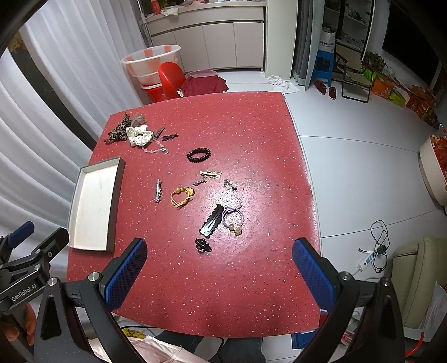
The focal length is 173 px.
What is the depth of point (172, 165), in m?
0.465
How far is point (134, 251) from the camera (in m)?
0.092
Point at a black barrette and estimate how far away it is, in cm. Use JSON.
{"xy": [211, 221], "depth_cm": 38.2}
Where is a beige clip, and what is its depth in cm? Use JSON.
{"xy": [211, 174], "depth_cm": 43.5}
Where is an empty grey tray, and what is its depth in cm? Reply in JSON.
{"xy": [93, 207], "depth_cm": 44.1}
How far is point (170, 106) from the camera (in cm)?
58.5
